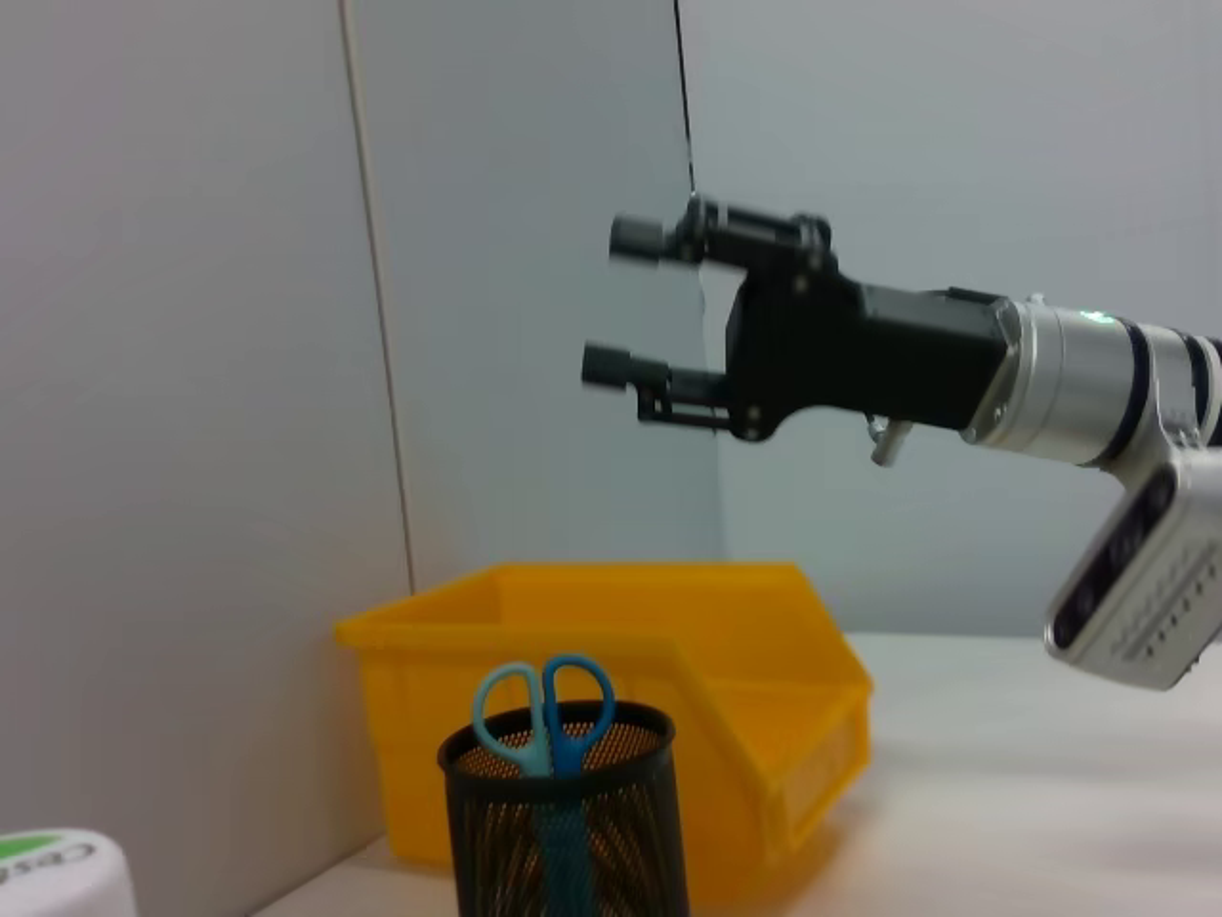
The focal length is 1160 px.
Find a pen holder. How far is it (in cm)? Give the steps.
Location: (587, 845)
Edges: (449, 826), (677, 807)
Size in the image = √((677 - 449)² + (826 - 807)²) = 229 px
Real size ≈ 7.6 cm
Depth = focal length × real size / size in the image = 1160 × 7.6 / 229 = 38.5 cm
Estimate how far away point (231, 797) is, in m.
0.520
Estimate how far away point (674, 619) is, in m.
0.609
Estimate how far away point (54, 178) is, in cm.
45.9
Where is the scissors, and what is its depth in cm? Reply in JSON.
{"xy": [548, 755], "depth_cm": 41.7}
